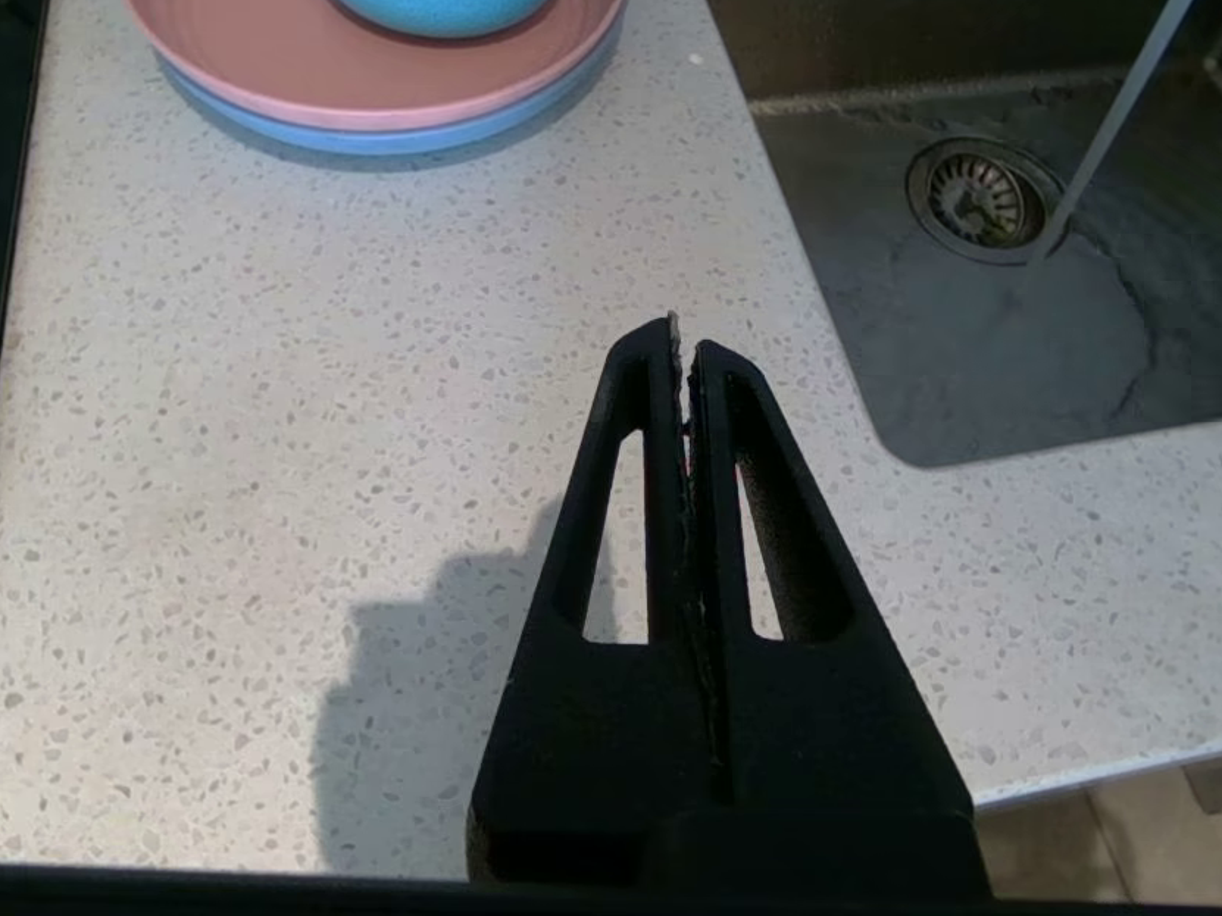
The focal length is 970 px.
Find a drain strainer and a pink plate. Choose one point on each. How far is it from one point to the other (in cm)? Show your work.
Drain strainer: pixel (981, 190), depth ≈ 65.7 cm
Pink plate: pixel (243, 21), depth ≈ 35.8 cm
Gap across the image ≈ 39.8 cm
Depth gap = 65.7 − 35.8 = 29.9 cm
Total distance = √(gap across the image² + depth gap²) = √(39.8² + 29.9²) = 49.8 cm
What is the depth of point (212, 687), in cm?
23.9
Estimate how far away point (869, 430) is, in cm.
29.2
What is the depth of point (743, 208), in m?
0.337
